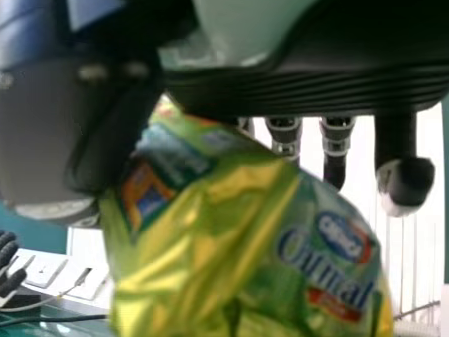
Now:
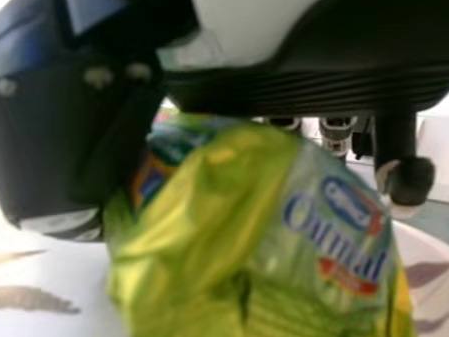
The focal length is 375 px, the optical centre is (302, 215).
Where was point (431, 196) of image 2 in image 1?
out of view
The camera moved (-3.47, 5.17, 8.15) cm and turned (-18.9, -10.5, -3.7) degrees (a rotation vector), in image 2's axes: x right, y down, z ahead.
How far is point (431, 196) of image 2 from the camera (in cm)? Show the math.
Match in image 1: out of view, so can't triangulate
Depth ≈ 39.6 cm
